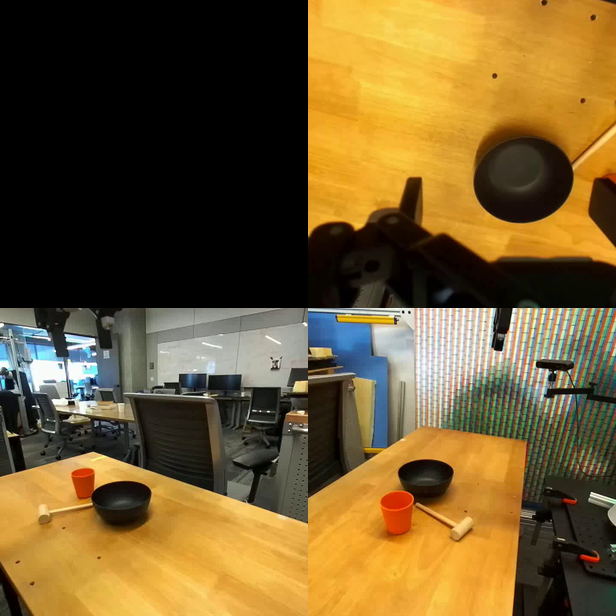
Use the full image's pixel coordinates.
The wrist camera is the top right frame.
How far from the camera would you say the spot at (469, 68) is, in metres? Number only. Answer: 0.540
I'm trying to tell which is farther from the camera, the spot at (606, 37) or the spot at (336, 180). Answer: spot at (336, 180)
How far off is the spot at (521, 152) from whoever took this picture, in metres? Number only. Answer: 0.593
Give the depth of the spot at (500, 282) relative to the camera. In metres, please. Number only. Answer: 0.075
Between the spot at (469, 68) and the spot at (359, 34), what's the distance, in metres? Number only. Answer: 0.194
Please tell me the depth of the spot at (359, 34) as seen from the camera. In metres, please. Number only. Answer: 0.524
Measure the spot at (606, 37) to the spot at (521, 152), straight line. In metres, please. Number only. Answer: 0.233
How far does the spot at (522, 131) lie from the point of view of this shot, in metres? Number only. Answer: 0.583
